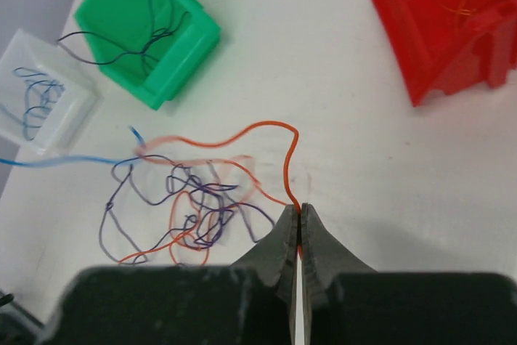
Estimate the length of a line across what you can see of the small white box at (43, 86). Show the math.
Actual size ≈ 15.7 cm
Endpoints: (11, 140), (64, 53)
Apparent size = √((64 - 11)² + (140 - 53)²) = 102 px
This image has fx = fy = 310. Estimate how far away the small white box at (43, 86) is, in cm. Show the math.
Depth = focal length · actual size / apparent size = 310 · 15.7 / 102 = 47.7 cm
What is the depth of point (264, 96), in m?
0.32
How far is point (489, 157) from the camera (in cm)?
20.9
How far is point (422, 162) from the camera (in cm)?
23.0
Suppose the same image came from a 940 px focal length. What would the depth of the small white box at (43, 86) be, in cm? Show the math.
Depth = focal length · actual size / apparent size = 940 · 15.7 / 102 = 144.7 cm
